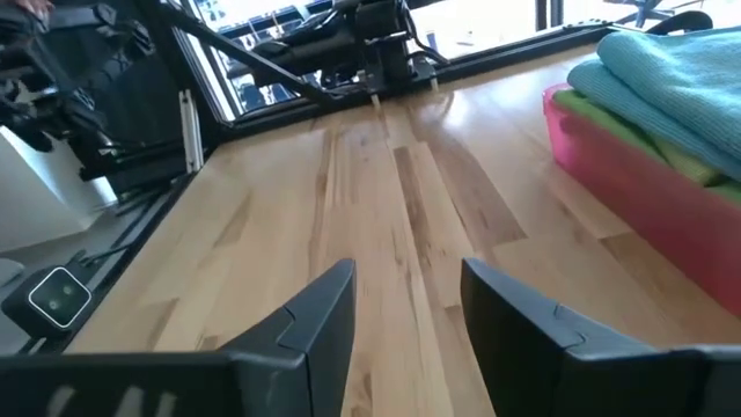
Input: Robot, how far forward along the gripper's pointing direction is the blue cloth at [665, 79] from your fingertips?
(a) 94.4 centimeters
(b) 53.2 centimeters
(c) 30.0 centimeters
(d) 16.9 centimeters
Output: d
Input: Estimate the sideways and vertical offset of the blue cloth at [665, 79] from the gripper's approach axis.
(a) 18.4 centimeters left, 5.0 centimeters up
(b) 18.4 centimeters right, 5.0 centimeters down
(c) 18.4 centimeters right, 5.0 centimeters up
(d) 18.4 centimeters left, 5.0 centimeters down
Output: c
